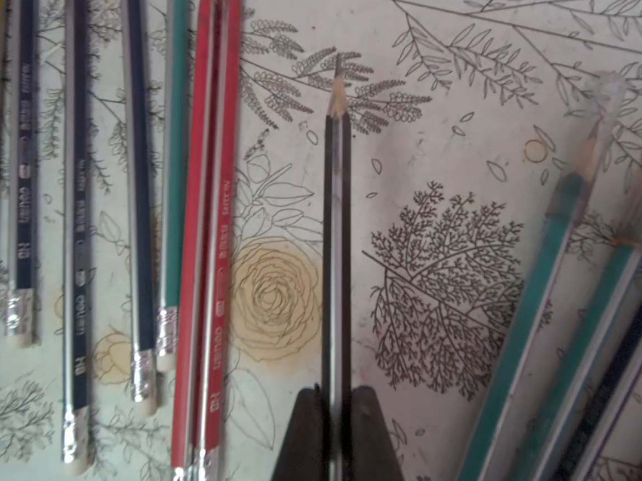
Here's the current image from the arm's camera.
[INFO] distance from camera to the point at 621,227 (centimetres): 11.4
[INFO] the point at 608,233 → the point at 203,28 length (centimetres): 15.3
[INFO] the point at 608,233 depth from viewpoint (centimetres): 11.7
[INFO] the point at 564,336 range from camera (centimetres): 11.8
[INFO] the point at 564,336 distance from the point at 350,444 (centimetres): 7.8
